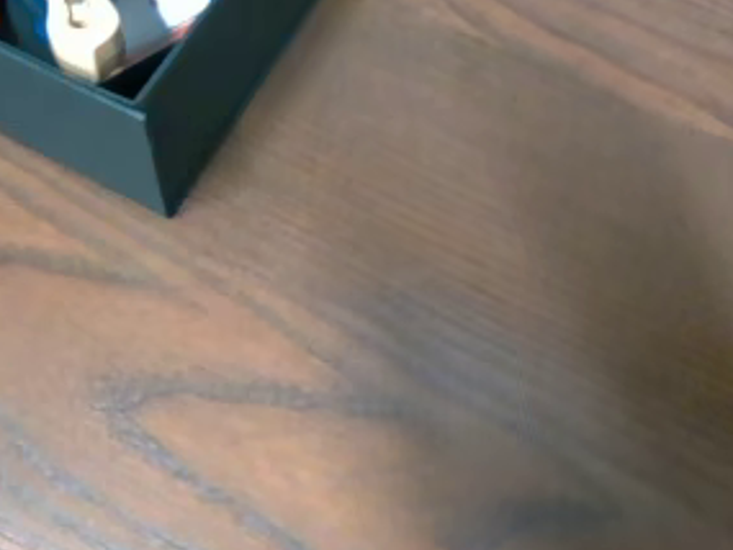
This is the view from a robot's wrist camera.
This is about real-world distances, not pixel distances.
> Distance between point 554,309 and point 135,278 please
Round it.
17cm.
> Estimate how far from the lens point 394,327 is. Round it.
33cm.
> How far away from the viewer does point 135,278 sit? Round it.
33cm.
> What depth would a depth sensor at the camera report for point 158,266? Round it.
33cm.
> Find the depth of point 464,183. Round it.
36cm.
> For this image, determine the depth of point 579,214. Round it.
36cm.
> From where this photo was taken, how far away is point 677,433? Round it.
33cm.
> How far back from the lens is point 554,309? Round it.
34cm.
